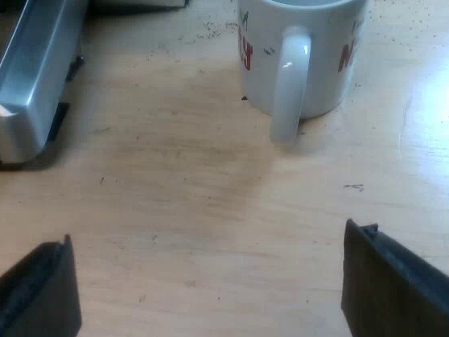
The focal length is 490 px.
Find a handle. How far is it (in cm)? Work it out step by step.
Pixel: (295, 47)
Opposite edges: (282, 142), (299, 28)
Size in the image = sqrt((299 - 282)^2 + (142 - 28)^2) = 115 px
True size: about 6.6 cm
Depth = focal length * true size / size in the image = 490 * 6.6 / 115 = 28.1 cm
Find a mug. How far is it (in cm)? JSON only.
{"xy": [302, 15], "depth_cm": 27.0}
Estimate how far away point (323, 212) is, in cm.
30.3
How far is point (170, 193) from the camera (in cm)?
32.0
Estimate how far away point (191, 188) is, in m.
0.321
